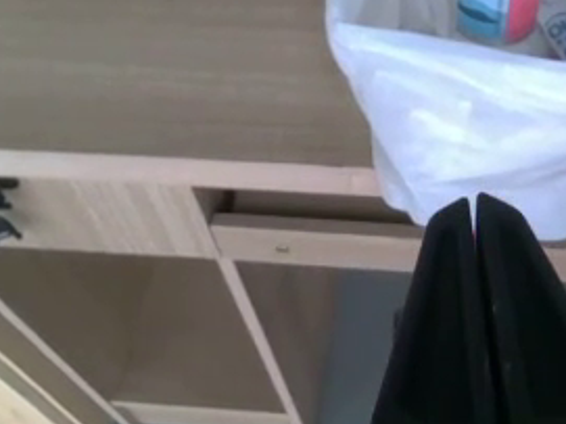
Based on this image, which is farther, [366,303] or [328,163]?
[366,303]

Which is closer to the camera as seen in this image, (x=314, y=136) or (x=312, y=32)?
(x=314, y=136)

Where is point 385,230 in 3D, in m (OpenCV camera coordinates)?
(0.081, 0.016, 0.551)

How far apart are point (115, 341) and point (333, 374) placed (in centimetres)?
34.3

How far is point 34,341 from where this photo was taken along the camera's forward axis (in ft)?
2.823

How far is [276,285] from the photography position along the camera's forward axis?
792mm

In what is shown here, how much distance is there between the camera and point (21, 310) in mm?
819

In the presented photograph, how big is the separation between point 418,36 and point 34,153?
0.277m

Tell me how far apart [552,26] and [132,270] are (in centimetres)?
74.7

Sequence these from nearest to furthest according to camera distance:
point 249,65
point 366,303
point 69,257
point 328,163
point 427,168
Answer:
point 427,168
point 328,163
point 249,65
point 69,257
point 366,303

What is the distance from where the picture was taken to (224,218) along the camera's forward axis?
573 mm

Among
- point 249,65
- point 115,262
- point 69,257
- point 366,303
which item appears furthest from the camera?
point 366,303

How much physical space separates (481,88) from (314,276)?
25.33 inches

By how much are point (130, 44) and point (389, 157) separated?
25.5 cm

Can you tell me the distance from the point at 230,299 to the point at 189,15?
1.942 ft

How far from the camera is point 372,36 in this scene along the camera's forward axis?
1.283ft

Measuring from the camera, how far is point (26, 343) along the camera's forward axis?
2.892 feet

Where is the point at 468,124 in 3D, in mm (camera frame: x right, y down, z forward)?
(100, -47, 370)

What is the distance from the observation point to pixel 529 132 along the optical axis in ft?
1.186

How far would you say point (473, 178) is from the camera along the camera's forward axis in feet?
1.238

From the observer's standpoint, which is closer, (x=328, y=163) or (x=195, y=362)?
(x=328, y=163)

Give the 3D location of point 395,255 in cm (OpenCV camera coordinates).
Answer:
(9.2, 3.6, 56.3)

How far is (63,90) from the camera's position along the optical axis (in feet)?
1.773
